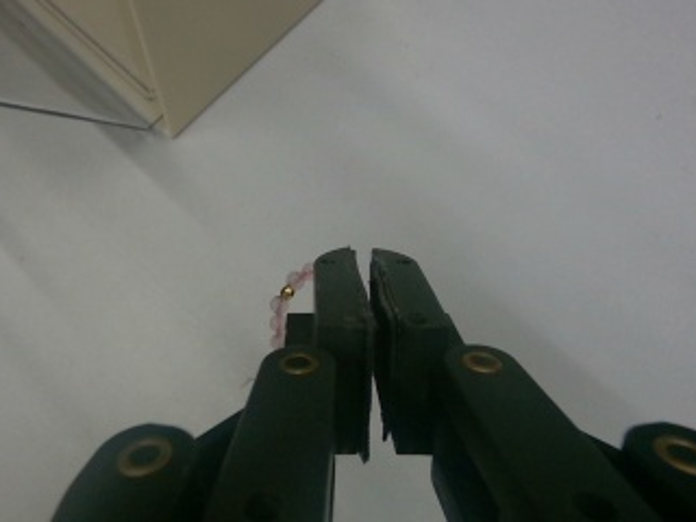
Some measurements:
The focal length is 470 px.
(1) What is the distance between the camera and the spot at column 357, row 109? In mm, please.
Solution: 196
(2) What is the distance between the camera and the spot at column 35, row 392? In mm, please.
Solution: 171
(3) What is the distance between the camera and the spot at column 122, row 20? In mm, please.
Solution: 211
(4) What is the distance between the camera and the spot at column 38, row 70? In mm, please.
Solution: 212
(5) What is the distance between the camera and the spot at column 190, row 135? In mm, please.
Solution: 199
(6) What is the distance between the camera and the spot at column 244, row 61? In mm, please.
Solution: 200
